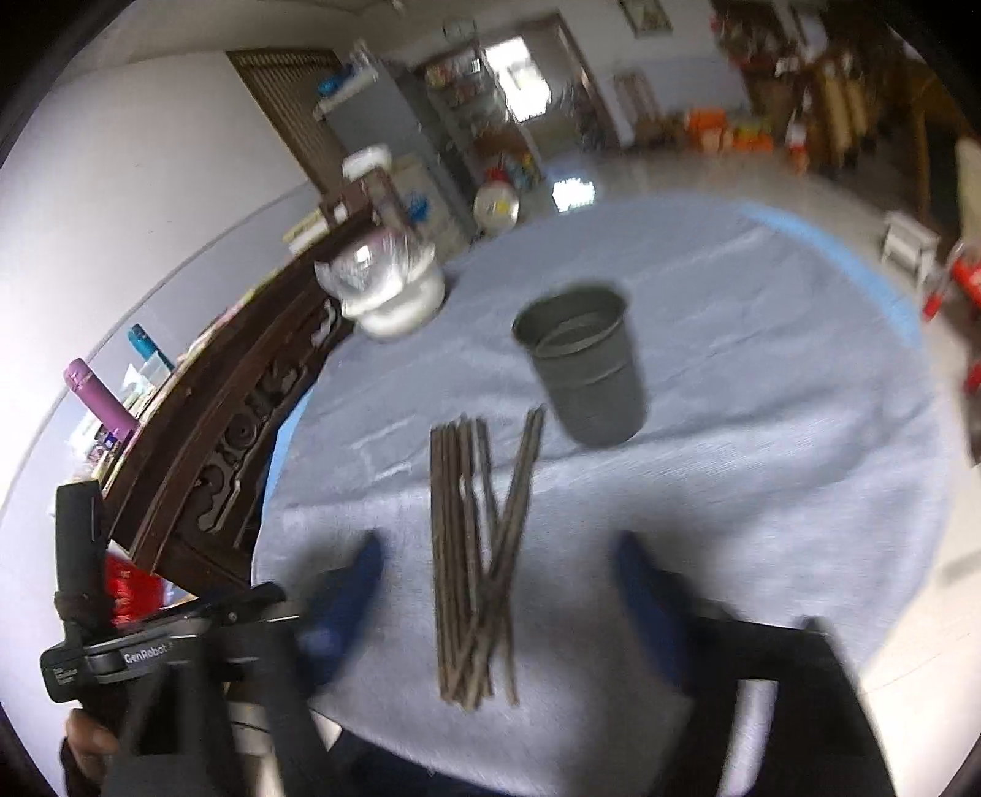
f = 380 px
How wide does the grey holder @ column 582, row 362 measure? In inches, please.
Approximately 3in.
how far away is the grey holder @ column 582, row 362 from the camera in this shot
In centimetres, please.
Approximately 23cm.
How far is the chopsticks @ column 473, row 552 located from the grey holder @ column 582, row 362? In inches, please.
Approximately 6in.
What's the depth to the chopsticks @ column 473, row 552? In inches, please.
Approximately 11in.
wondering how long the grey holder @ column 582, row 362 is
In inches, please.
Approximately 5in.
